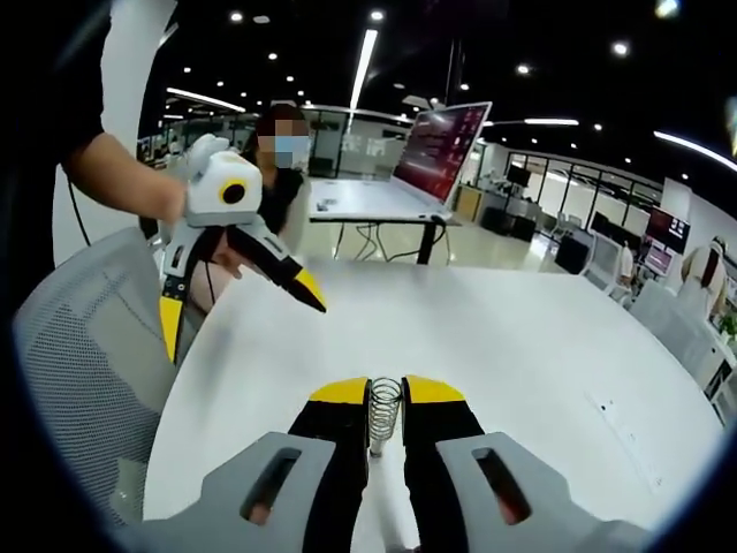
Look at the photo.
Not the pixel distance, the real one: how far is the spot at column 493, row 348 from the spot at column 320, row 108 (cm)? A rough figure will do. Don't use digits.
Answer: six hundred twelve centimetres
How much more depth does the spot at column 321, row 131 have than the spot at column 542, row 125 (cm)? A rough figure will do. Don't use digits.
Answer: one hundred thirty-two centimetres
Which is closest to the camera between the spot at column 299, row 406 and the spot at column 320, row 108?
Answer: the spot at column 299, row 406
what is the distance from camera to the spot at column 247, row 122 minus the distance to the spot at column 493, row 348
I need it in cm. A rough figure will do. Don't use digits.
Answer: three hundred ninety-three centimetres
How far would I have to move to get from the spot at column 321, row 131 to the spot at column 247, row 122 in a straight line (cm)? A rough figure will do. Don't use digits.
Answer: one hundred eighty-six centimetres
